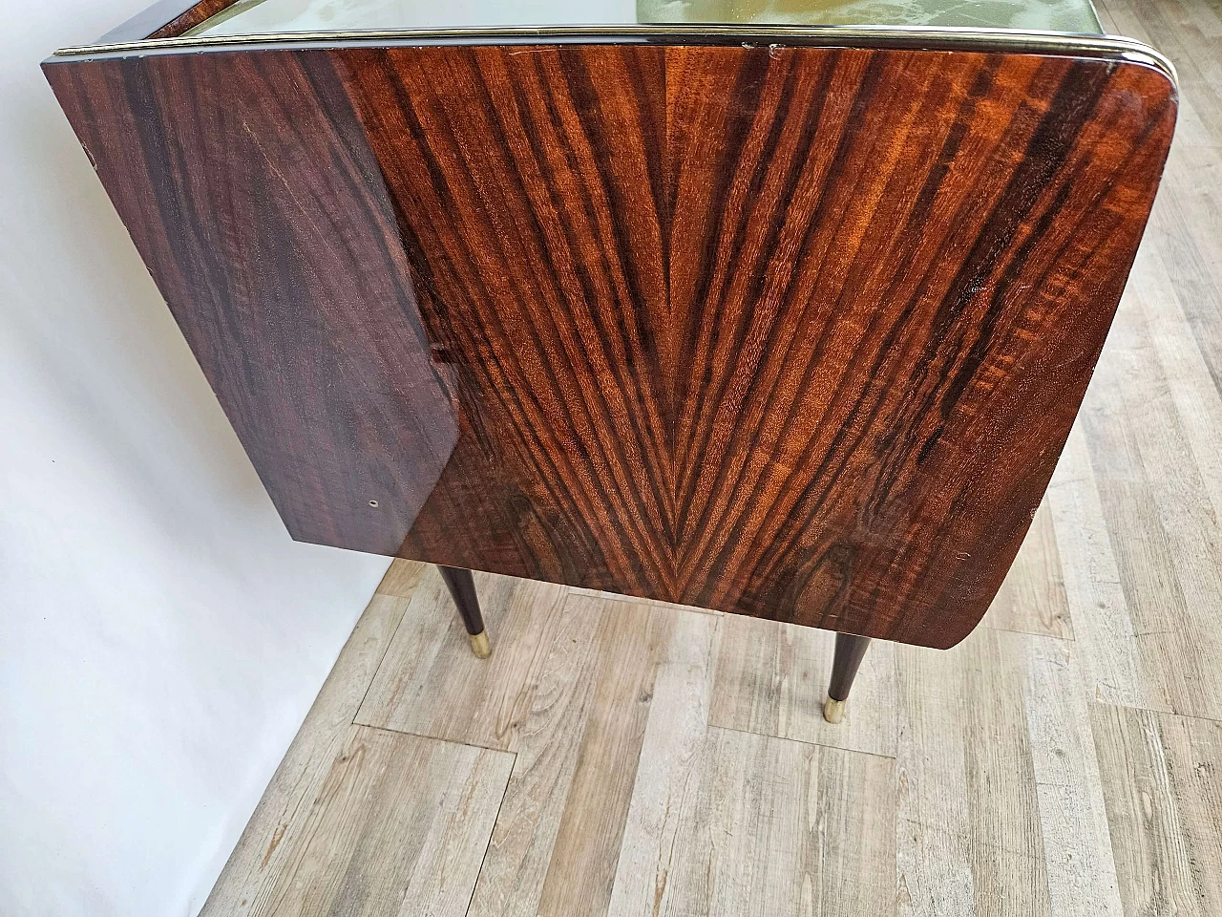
1. Looking at this photo, what's the depth of the tapered wooden leg at pixel x=468, y=607?
87.9 cm
2. Which of the brass edge trim and the cabinet side panel at pixel x=278, y=275 is the camera farther from?
The cabinet side panel
3. How far off is the tapered wooden leg at pixel x=468, y=607 from the brass edge trim at pixel x=660, y=31?
51.2 cm
4. Is the separation between the point at x=763, y=260 and the camera under 28 cm? Answer yes or no.
No
5. the point at x=739, y=693 further from lens than the point at x=824, y=143
Answer yes or no.
Yes
6. Please report the distance between the lens and the point at x=573, y=619.
95.2 cm
